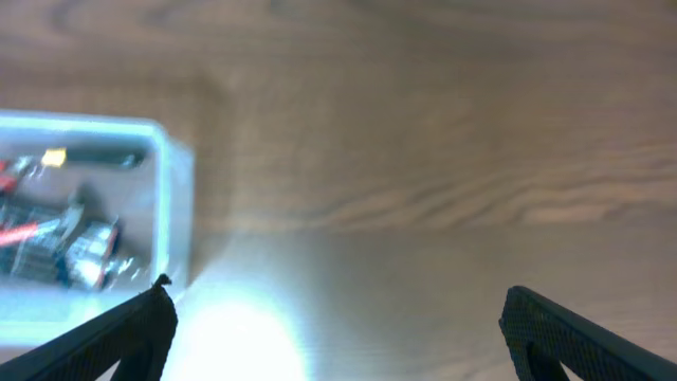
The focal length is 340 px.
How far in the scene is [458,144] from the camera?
396 millimetres

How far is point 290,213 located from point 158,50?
23.7 centimetres

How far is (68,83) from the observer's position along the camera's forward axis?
382 mm

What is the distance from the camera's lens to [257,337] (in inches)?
15.19

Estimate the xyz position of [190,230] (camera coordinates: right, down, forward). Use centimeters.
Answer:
(-16.2, 4.6, 38.4)

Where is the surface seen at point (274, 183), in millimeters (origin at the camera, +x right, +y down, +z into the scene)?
(-69, -6, 388)

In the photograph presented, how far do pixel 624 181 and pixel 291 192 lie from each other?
1.288ft

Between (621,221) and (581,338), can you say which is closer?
(581,338)

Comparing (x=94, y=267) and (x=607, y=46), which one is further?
(x=607, y=46)

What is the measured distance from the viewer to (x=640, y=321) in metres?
0.401

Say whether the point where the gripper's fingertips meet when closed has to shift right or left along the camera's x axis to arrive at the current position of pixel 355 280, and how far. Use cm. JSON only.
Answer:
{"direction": "right", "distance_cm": 2.4}

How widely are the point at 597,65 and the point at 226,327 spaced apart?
0.528m

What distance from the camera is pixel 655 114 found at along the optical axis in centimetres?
40.4

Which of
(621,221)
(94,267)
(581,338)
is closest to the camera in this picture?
(581,338)

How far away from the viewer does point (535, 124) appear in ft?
1.310

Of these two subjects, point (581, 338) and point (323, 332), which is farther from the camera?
point (323, 332)

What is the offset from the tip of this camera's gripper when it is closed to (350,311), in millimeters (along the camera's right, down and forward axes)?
(18, 105, 295)

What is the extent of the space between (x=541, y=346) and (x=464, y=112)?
0.359 metres

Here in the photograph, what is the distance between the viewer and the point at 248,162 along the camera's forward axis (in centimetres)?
38.8

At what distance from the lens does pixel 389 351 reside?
391 mm

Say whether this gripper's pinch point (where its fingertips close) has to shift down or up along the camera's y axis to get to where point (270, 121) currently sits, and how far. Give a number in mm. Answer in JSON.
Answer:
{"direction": "up", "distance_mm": 111}

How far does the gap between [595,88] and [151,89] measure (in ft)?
1.688

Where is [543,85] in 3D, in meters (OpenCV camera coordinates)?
(0.244, -0.122, 0.400)

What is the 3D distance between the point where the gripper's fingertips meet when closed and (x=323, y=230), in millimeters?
295

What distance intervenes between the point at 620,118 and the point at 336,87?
338 millimetres

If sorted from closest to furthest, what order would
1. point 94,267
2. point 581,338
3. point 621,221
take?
point 581,338 < point 94,267 < point 621,221

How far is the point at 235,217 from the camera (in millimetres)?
387
